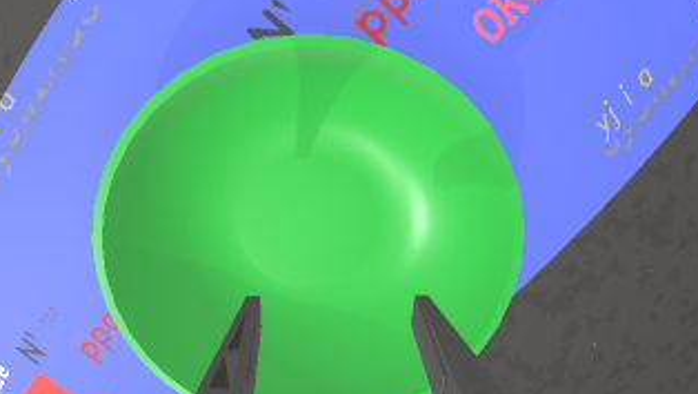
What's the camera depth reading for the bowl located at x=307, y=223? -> It's 16.7 cm away.
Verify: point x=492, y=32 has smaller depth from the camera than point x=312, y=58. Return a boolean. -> False
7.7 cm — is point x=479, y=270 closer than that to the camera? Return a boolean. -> False
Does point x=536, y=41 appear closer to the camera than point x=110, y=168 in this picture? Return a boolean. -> False
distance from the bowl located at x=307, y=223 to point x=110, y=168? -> Looks like 7.2 cm.
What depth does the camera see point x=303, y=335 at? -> Roughly 17.4 cm.
